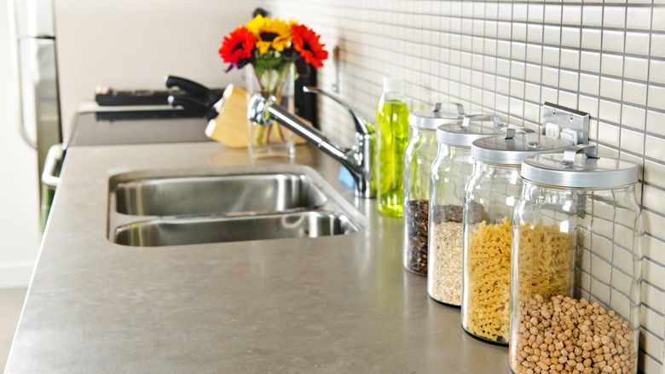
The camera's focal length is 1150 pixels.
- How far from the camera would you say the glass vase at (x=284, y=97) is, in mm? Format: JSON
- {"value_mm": 2726}
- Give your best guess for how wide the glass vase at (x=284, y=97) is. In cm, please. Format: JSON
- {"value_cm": 11.4}
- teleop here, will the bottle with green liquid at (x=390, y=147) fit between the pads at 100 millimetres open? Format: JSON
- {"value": true}
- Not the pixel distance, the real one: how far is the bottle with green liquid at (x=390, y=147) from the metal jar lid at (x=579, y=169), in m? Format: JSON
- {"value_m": 0.810}
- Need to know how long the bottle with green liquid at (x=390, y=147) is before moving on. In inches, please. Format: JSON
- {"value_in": 10.1}
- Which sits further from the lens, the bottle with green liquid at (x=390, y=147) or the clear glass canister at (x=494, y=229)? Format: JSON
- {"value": "bottle with green liquid"}
